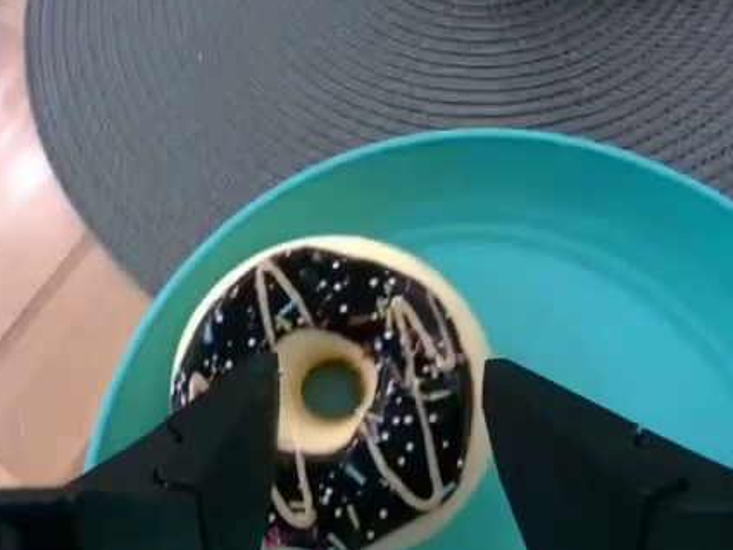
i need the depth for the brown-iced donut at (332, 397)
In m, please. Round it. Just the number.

0.14

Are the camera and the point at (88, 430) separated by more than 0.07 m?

Yes

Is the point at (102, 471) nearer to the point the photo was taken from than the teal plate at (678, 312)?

Yes

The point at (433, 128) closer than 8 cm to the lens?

No

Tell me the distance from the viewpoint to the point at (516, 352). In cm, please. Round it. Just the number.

16

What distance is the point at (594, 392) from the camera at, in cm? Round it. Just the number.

16

